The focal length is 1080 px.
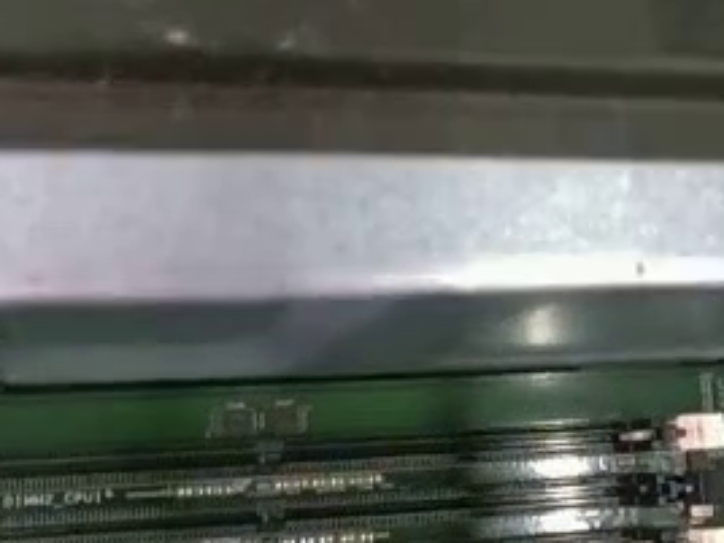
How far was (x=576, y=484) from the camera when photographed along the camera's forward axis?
0.202 metres

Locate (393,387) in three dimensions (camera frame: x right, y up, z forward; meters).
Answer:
(0.006, -0.021, 0.196)

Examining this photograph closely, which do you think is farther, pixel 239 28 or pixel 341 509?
pixel 341 509

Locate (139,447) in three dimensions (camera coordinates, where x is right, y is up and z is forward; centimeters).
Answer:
(-3.9, -3.1, 18.9)

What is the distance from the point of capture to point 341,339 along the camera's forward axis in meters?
0.165

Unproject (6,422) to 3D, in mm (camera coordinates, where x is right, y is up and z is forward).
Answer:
(-61, -26, 186)

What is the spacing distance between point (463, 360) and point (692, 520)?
5.1 cm

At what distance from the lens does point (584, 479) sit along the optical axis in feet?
0.664

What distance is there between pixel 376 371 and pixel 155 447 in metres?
0.041

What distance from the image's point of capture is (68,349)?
0.166 m

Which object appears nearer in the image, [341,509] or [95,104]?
[95,104]

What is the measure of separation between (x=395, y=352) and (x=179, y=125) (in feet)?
0.436

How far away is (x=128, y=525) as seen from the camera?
0.612 feet

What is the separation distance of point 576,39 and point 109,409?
0.151 m

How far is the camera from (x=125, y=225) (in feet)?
0.157

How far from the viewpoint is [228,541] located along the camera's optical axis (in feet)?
0.621

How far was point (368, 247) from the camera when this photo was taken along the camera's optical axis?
5.0 centimetres

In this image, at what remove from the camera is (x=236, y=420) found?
0.193 m

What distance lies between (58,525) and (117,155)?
15.0 centimetres
